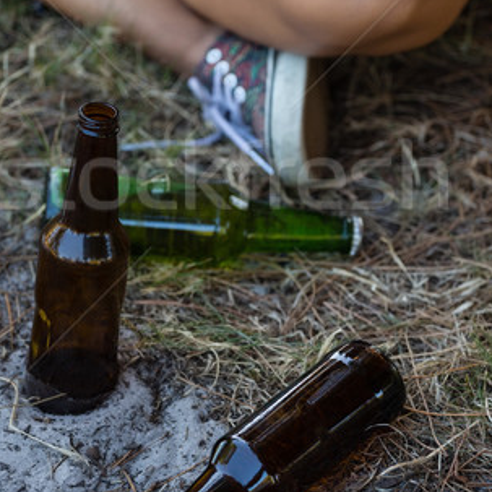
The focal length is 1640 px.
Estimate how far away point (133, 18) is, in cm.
127.7
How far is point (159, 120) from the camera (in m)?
1.281
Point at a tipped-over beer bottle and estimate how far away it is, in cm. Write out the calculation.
Location: (215, 223)
Opposite edges: (46, 197), (358, 239)
Size in pixels = sqrt((358 - 46)**2 + (239 - 197)**2) = 315 px
Physical size ~ 21.6 cm
Distance = focal length * physical size / size in pixels = 1640 * 21.6 / 315 = 112.5 cm
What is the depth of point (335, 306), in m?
1.114
